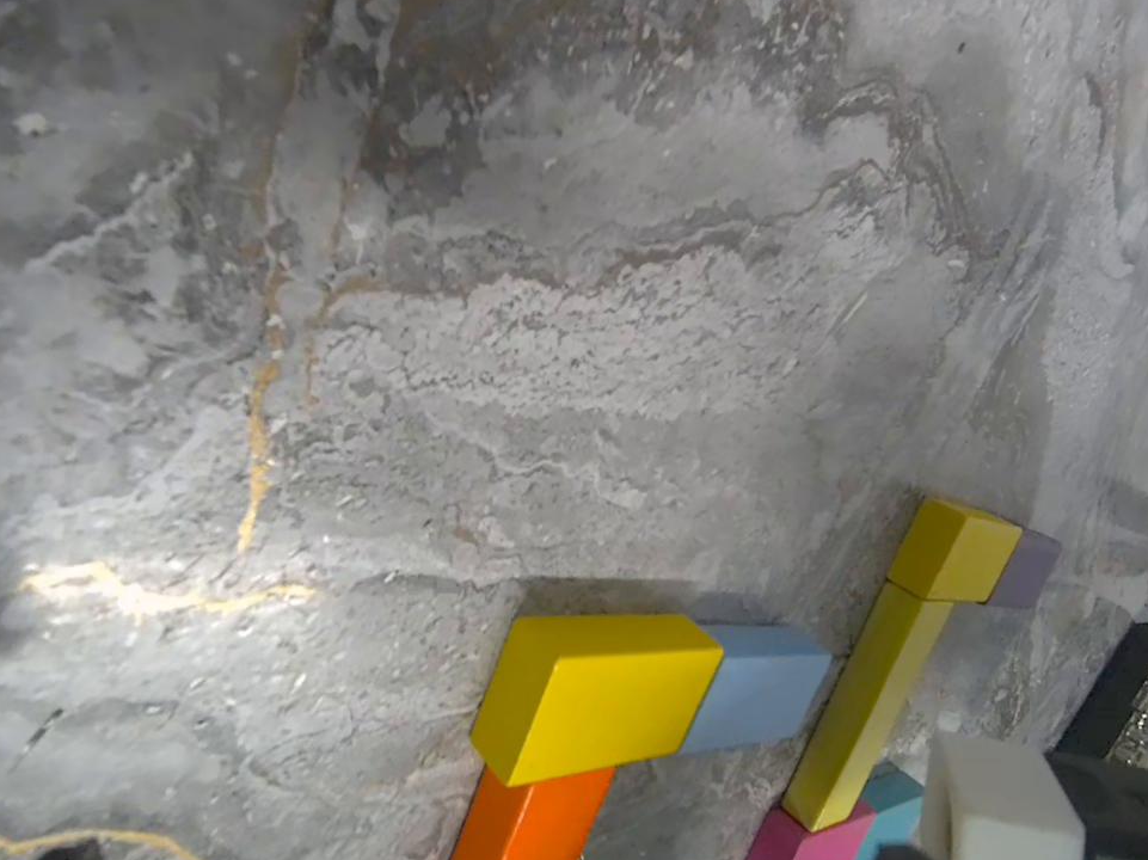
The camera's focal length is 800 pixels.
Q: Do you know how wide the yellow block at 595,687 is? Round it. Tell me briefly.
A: 3 cm
